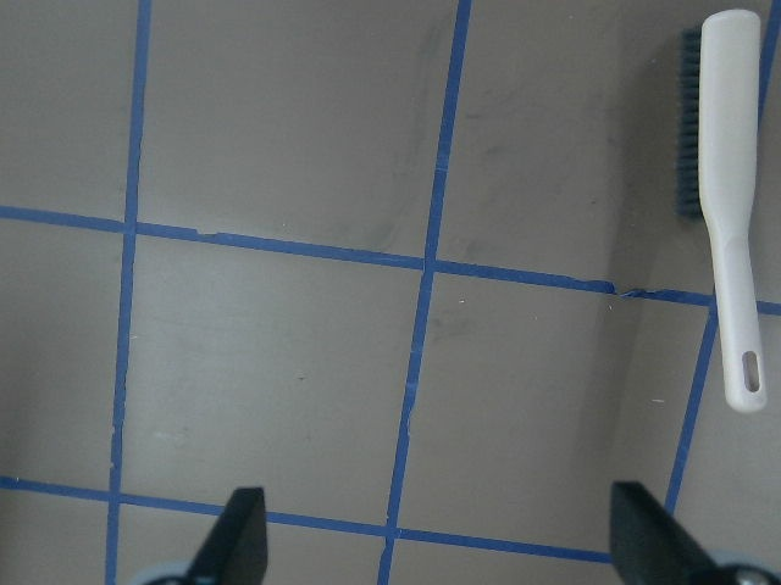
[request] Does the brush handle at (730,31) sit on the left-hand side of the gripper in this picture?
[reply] no
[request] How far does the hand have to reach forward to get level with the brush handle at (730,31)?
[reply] 9.4 in
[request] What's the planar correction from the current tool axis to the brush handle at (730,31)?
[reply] right: 8.5 in, up: 8.4 in
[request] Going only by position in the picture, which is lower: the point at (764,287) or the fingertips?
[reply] the fingertips
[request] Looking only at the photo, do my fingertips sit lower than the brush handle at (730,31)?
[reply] yes
